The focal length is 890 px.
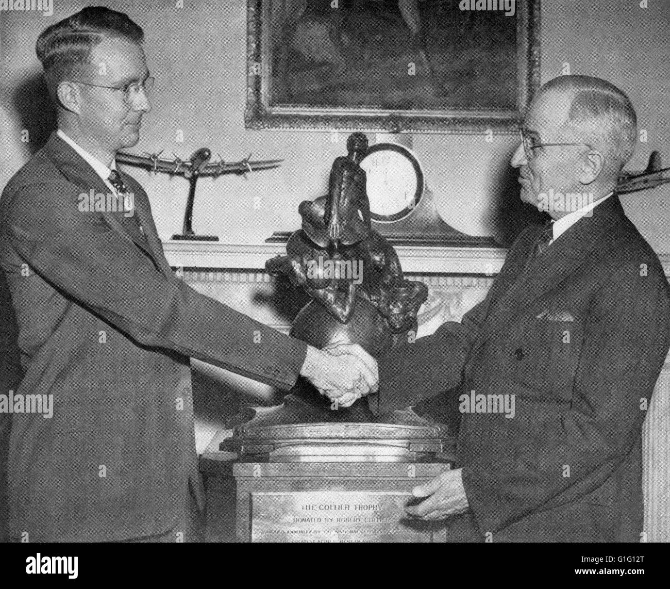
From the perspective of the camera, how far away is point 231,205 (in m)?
3.88

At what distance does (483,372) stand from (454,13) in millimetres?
2109

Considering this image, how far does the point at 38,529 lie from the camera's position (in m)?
2.18

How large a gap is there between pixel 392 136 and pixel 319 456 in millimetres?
1871

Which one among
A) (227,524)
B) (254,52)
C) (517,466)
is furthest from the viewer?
(254,52)

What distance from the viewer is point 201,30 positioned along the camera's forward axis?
12.6 ft

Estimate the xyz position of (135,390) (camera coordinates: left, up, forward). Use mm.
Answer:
(498, -238, 2230)

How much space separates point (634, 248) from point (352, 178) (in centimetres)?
94

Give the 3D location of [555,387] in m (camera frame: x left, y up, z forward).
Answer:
(-0.52, -0.22, 2.10)

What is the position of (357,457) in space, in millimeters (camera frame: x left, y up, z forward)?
(-62, -437, 2406)

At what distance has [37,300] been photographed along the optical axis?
219 cm

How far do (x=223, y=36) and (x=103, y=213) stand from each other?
1.83m

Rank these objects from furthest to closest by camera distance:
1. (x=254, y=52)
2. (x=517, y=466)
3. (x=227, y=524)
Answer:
(x=254, y=52) > (x=227, y=524) > (x=517, y=466)

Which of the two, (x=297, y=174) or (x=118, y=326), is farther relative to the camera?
(x=297, y=174)

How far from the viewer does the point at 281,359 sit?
2.32 metres

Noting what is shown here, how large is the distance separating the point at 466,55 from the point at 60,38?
203 centimetres

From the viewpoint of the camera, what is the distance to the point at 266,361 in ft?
7.58

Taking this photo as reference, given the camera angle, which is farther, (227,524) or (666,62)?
(666,62)

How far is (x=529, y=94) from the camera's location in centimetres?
384

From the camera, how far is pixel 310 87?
3814 millimetres

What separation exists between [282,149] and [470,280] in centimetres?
99

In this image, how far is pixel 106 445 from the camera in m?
2.19
